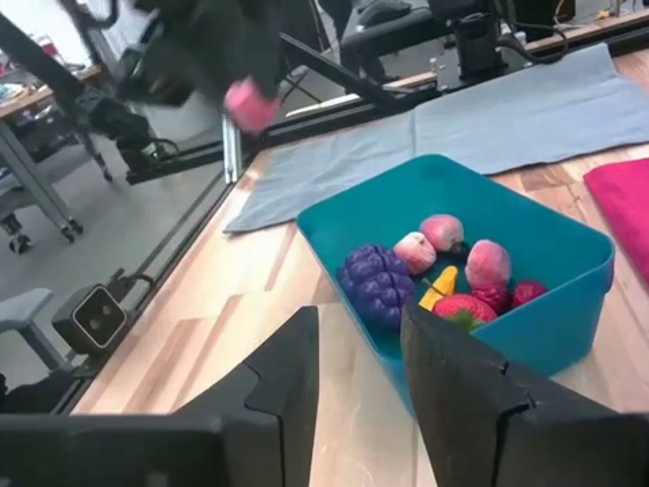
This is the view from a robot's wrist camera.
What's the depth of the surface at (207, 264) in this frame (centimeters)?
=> Approx. 46.8 centimeters.
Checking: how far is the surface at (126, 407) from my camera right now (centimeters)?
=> Approx. 32.5 centimeters.
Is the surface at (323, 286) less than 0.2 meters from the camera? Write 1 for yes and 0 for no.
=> 0
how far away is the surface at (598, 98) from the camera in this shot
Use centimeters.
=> Approx. 47.0 centimeters.
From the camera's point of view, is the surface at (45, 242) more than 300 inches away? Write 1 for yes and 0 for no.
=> 0
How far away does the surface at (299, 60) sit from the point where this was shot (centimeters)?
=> Approx. 63.9 centimeters.
